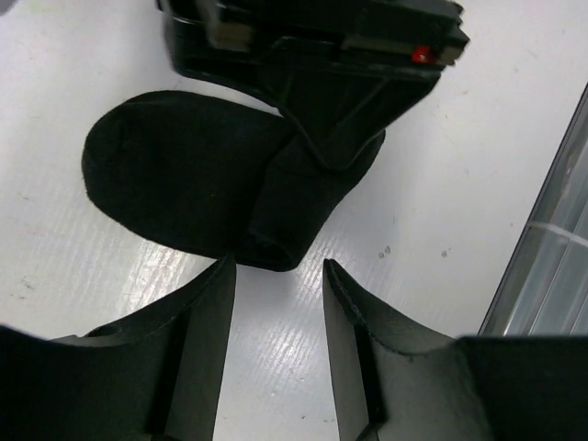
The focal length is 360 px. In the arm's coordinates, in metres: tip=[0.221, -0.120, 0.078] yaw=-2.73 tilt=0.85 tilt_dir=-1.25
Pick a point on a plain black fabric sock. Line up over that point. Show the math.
Plain black fabric sock: pixel (209, 176)
Going straight down, the gripper lands at: (273, 250)
Gap right in the image: about -0.037 m
Gap up in the image: about 0.041 m
Image right, in the arm's axes = (cos(yaw), sin(yaw)) = (cos(-2.73), sin(-2.73)) = (-0.916, -0.400)
Image up, in the arm's axes = (-sin(yaw), cos(yaw)) = (0.400, -0.916)
Move = gap right * image right + gap up * image up = -0.037 * (-0.916, -0.400) + 0.041 * (0.400, -0.916) = (0.050, -0.023) m
Goal = tip + move = (0.221, -0.120) + (0.050, -0.023) = (0.271, -0.143) m
Length of the move = sqrt(0.050^2 + (-0.023)^2) = 0.055 m
Lined up to begin with (within 0.02 m)? 0.055 >= 0.02, so no
